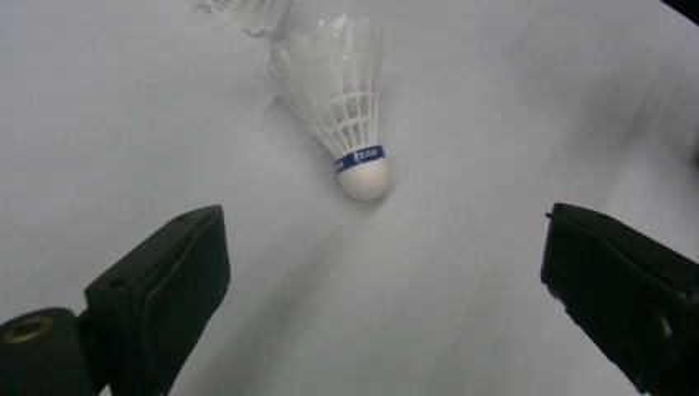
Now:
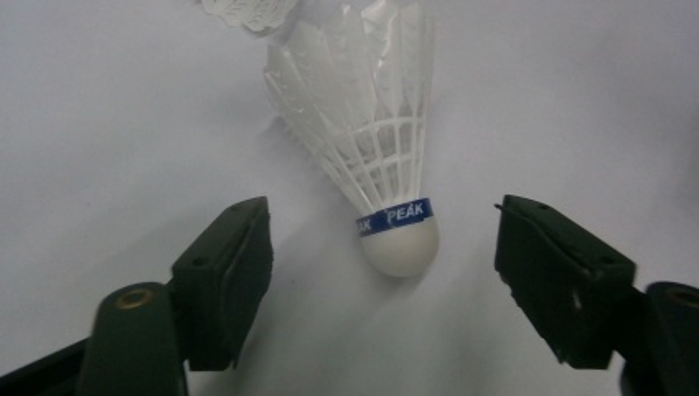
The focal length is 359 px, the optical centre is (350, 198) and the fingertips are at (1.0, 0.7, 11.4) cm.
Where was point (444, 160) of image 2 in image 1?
[397, 125]
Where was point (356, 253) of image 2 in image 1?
[335, 188]
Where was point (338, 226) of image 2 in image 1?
[322, 171]
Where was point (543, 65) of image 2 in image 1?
[474, 53]
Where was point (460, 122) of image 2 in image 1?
[410, 98]
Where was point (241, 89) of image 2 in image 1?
[247, 78]
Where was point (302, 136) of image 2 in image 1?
[294, 108]
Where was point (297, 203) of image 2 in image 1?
[292, 158]
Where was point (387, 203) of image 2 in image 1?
[353, 149]
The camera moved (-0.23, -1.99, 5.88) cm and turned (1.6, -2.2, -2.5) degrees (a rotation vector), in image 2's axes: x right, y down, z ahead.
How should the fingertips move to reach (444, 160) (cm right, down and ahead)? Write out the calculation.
Match in image 1: (397, 125)
Lens distortion: small
Without the rotation = (397, 125) rotated by (-1.6, 2.2, 2.5) degrees = (414, 137)
Parallax in x = 414 - 444 = -30 px
Pixels from centre = 414 - 350 = 64 px
Depth = (focal length * move right - pixels from centre * move ahead) / parallax = (359 * (-0.23) - 64 * 5.88) / (-30) = (-82.57 - 376.32) / (-30) = -458.89 / (-30) = 15.3 cm
Right of the camera = (x - centre x) * depth / focal length = (444 - 350) * 15.3 / 359 = 4.0 cm
Down from the camera = (y - centre y) * depth / focal length = (160 - 198) * 15.3 / 359 = -1.6 cm
Offset = (right, down, depth) - fingertips = (4.0, -1.6, 15.3) - (1.0, 0.7, 11.4) = (3.0, -2.3, 3.9) cm
Is that point where the fingertips would close? no
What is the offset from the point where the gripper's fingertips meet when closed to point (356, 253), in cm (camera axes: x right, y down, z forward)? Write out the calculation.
Match in image 1: (335, 188)
Lens distortion: small
Without the rotation = (335, 188) rotated by (-1.6, 2.2, 2.5) degrees = (349, 198)
Parallax in y = 198 - 253 = -55 px
Pixels from centre = 198 - 198 = 0 px
Depth = (focal length * move down - pixels from centre * move ahead) / parallax = (359 * (-1.99) - 0 * 5.88) / (-55) = (-714.41 - 0) / (-55) = -714.41 / (-55) = 13.0 cm
Right of the camera = (x - centre x) * depth / focal length = (356 - 350) * 13.0 / 359 = 0.2 cm
Down from the camera = (y - centre y) * depth / focal length = (253 - 198) * 13.0 / 359 = 2.0 cm
Offset = (right, down, depth) - fingertips = (0.2, 2.0, 13.0) - (1.0, 0.7, 11.4) = (-0.8, 1.3, 1.6) cm
Is that point where the fingertips would close? maybe
